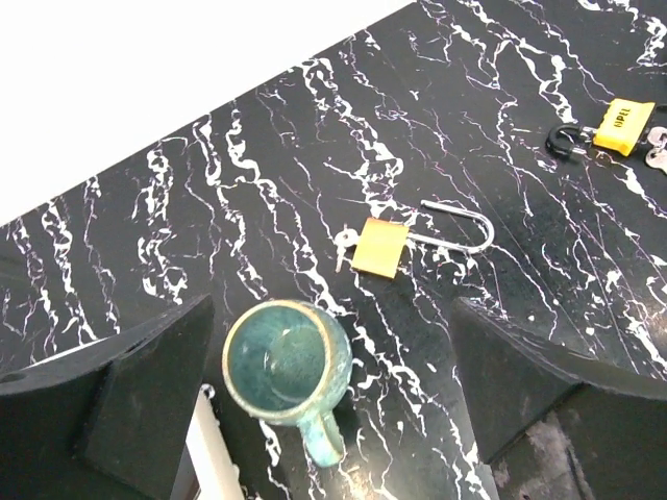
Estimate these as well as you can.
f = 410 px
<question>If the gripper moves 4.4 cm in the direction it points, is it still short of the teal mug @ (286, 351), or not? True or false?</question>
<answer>true</answer>
